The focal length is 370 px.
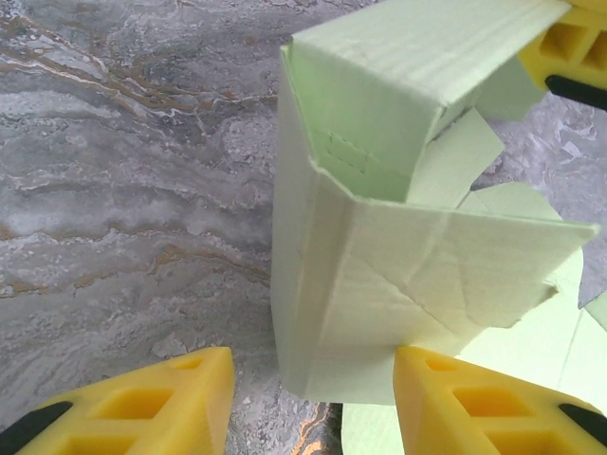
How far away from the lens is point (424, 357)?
0.265ft

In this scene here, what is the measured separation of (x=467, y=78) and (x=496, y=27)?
0.03 m

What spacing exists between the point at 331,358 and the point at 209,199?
0.09 m

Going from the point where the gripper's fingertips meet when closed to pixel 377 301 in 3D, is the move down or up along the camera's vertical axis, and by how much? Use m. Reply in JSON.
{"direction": "up", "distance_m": 0.020}

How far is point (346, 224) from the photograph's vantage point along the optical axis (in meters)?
0.06

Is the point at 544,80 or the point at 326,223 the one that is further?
the point at 544,80

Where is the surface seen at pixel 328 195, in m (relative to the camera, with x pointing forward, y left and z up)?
(0.060, -0.003, 0.005)

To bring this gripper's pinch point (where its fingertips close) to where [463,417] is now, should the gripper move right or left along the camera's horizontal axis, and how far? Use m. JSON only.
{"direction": "right", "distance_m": 0.023}

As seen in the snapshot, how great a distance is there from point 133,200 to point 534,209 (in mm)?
280

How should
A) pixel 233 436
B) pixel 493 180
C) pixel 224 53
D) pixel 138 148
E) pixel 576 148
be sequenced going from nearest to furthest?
pixel 233 436
pixel 138 148
pixel 224 53
pixel 493 180
pixel 576 148

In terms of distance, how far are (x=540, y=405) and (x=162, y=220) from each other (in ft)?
0.43

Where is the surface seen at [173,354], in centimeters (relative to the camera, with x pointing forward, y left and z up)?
(12.6, 4.6, -4.3)

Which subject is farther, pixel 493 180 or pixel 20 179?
pixel 493 180

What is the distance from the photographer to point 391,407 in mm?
153

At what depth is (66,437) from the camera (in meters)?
0.06

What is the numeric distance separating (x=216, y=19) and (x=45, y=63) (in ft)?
0.32

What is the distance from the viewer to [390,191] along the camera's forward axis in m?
0.08

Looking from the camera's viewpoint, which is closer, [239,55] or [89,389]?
[89,389]

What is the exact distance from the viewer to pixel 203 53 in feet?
0.63

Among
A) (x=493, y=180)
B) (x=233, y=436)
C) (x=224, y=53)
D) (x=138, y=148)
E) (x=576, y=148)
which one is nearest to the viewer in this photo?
(x=233, y=436)

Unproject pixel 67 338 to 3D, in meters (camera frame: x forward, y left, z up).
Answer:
(0.114, 0.075, -0.034)

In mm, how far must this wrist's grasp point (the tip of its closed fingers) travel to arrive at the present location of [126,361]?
66

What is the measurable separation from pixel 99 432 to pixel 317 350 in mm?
49

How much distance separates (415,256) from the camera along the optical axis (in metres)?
0.07

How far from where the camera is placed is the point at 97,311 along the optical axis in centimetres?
12.1

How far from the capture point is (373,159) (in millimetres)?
75

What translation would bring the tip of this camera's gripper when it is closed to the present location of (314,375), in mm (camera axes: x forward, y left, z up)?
(11, 0, -6)
